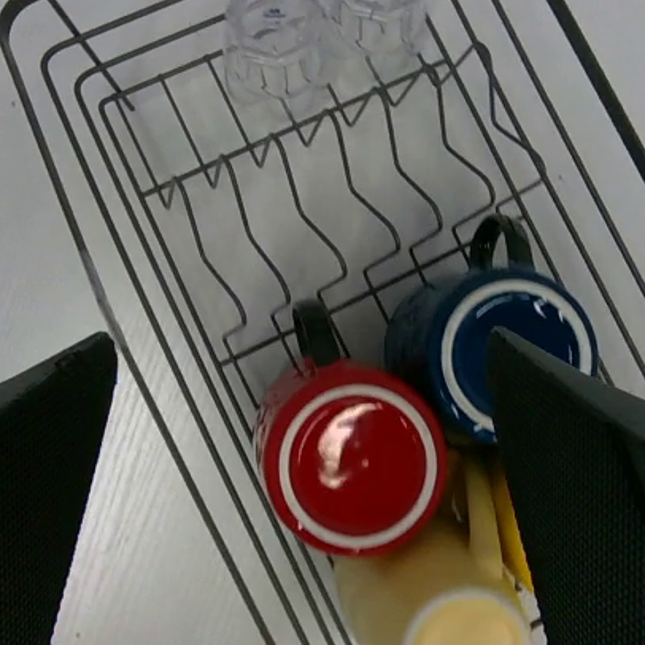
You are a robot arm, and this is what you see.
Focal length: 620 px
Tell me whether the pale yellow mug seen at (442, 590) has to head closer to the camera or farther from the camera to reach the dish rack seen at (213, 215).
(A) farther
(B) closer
A
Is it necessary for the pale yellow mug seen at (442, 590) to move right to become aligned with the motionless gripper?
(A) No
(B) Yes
A
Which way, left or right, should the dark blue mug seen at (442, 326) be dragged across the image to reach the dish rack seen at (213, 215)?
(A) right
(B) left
B
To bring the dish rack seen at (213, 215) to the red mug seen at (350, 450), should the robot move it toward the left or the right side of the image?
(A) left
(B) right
B
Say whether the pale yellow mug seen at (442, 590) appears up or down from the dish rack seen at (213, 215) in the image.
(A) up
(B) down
B
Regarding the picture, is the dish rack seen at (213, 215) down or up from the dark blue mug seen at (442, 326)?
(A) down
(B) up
B
